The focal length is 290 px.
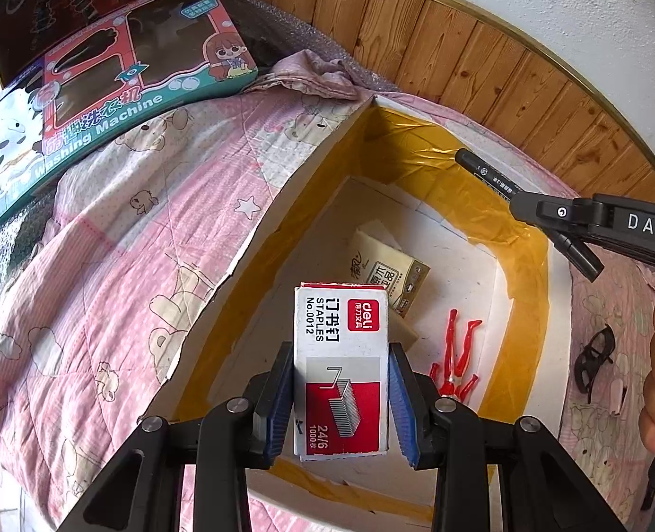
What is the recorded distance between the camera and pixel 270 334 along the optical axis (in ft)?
0.805

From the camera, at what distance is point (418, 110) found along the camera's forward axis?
461mm

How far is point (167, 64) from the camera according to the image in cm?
28.9

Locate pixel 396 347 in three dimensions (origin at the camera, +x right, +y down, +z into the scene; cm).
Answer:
(2.7, 3.3, 11.2)

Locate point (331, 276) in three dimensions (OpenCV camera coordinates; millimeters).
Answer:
(4, 10, 280)

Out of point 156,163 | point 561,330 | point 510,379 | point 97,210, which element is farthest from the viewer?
point 156,163

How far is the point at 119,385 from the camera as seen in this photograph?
19.8cm

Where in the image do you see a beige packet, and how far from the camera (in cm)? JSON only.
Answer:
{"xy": [391, 271], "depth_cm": 25.0}

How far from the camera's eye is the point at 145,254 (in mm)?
263

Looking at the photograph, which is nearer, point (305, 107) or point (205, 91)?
point (205, 91)

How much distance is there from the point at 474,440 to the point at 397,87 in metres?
0.572

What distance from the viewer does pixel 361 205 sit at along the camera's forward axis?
32.4 cm

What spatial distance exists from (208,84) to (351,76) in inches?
10.87

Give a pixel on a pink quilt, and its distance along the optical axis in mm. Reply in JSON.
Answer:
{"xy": [119, 257], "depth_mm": 255}

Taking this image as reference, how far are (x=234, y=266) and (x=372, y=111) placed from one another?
0.207 m

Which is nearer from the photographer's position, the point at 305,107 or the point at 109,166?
the point at 109,166

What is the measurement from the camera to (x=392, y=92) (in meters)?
0.470

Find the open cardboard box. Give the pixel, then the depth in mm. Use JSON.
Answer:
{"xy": [560, 295], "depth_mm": 182}

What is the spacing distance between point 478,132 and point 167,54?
542 mm

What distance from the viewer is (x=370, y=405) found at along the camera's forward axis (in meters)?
0.102
